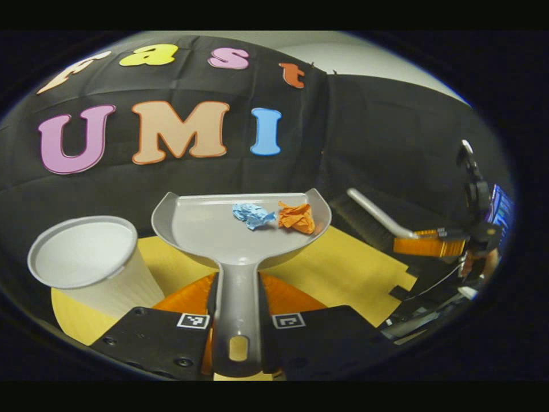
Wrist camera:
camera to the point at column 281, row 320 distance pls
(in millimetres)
70 millimetres.
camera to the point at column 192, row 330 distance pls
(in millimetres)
55 millimetres.
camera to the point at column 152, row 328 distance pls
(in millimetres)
48 millimetres.
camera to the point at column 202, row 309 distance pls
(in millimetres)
80 millimetres.
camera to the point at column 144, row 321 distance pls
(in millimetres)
51 millimetres.
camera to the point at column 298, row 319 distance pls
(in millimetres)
71 millimetres.
